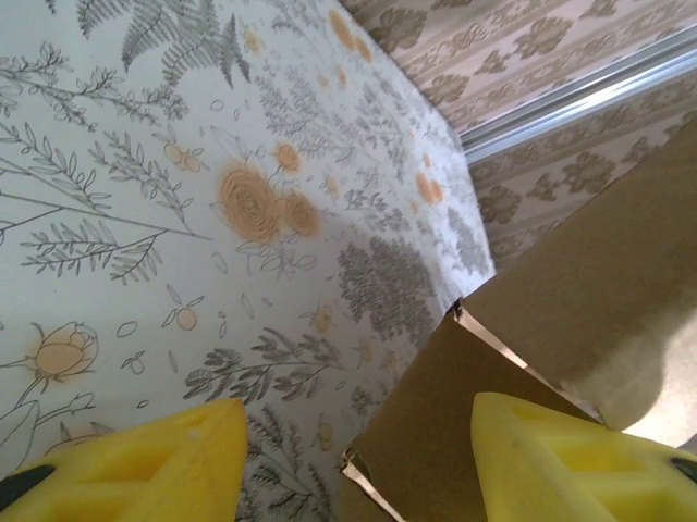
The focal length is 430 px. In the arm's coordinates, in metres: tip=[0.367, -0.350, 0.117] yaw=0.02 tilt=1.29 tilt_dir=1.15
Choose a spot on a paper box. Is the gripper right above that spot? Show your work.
Paper box: at (610, 283)
Going straight down, the gripper lands at: (120, 460)
Gap right in the picture ≈ 0.014 m
Gap up in the picture ≈ 0.022 m
Picture right, in the arm's axes = (cos(yaw), sin(yaw)) = (cos(0.02), sin(0.02)) = (1.000, 0.020)
Picture up, in the arm's axes = (-sin(yaw), cos(yaw)) = (-0.020, 1.000)
Move = gap right · picture right + gap up · picture up = 0.014 · (1.000, 0.020) + 0.022 · (-0.020, 1.000) = (0.014, 0.022) m
New position = tip + move = (0.367, -0.350) + (0.014, 0.022) = (0.381, -0.328) m
Distance to move = √(0.014² + 0.022²) = 0.026 m
Lined up (within 0.02 m)? 0.026 ≥ 0.02, so no
